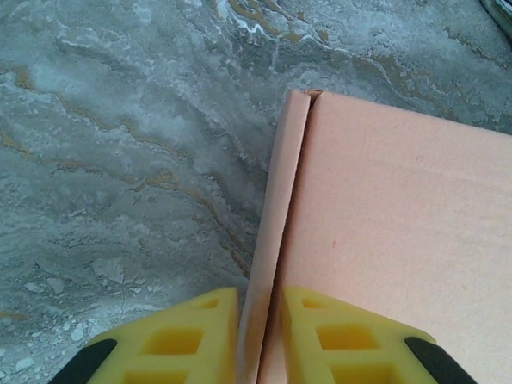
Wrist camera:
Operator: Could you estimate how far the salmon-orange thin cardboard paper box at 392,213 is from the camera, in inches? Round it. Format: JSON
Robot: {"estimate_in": 4}
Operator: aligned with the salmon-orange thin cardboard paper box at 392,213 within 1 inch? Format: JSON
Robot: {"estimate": false}
